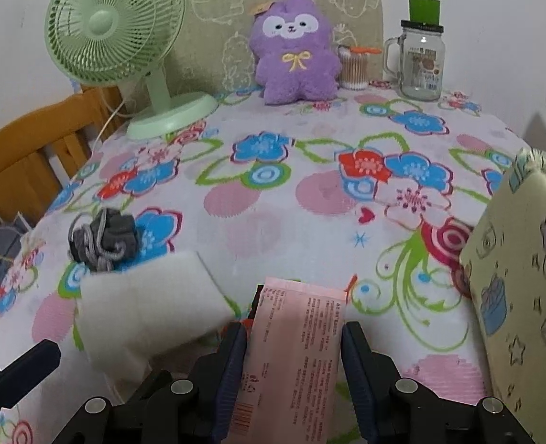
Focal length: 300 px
<question>whats closer to the camera the flat pink packet at x=290, y=382 or the cotton-swab jar at x=354, y=66</question>
<answer>flat pink packet</answer>
<question>What's the length of the vector from the flat pink packet at x=290, y=382 to the cotton-swab jar at x=354, y=66 (centimetres)? Digits only.</question>
<answer>51.0</answer>
<question>the depth at the floral table at x=295, y=196 (centimetres)? Digits only.</question>
<answer>25.7</answer>
